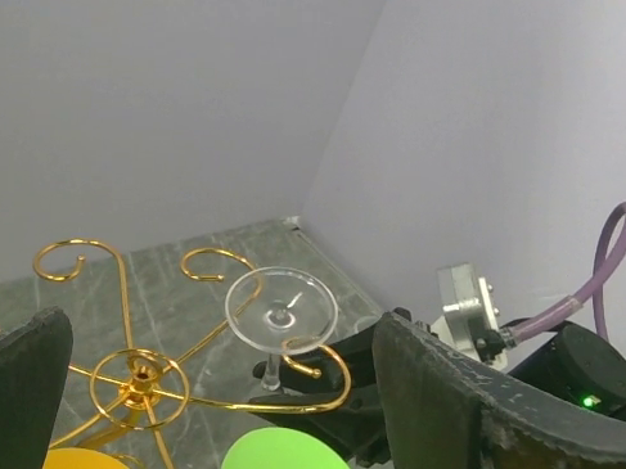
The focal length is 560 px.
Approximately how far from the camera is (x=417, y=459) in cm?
11.5

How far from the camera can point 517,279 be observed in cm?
83.8

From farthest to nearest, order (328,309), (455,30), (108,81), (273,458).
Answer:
(455,30) → (108,81) → (328,309) → (273,458)

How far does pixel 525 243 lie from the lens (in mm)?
821

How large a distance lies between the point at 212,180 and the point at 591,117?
0.53 m

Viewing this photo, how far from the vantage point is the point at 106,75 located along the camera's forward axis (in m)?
0.65

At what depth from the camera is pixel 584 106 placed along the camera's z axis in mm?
738

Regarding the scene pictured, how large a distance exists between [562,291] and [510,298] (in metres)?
0.07

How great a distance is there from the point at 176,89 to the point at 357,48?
13.31 inches

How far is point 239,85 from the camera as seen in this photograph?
2.647 ft

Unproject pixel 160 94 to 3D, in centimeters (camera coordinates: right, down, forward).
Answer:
(-20.3, -18.5, 72.1)

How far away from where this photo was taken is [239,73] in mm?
793

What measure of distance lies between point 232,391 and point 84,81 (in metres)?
0.43

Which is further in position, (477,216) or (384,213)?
(384,213)

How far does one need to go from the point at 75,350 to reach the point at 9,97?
31.9 centimetres

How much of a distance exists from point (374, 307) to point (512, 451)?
0.90 metres

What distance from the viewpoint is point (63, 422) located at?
595 mm

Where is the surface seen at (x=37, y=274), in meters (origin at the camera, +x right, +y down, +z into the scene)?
(-0.391, 0.056, 0.745)

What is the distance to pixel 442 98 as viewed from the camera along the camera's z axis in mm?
867

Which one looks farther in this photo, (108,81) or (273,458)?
(108,81)

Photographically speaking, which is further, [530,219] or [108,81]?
[530,219]

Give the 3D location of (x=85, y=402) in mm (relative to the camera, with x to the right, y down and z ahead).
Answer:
(-271, 201, 625)

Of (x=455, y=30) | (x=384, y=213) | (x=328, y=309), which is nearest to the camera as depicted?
(x=328, y=309)
